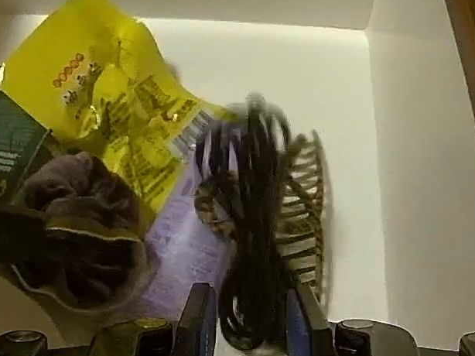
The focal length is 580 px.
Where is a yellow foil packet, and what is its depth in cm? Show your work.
Position in the image: (90, 73)
Opposite edges: (39, 27), (182, 166)
Span in pixels = sqrt((182 - 39)^2 + (166 - 27)^2) = 199 px
Physical span: about 8.5 cm
Depth = focal length * physical span / span in pixels = 580 * 8.5 / 199 = 24.8 cm
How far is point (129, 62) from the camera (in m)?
0.246
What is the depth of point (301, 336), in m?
0.103
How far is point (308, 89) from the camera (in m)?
0.282
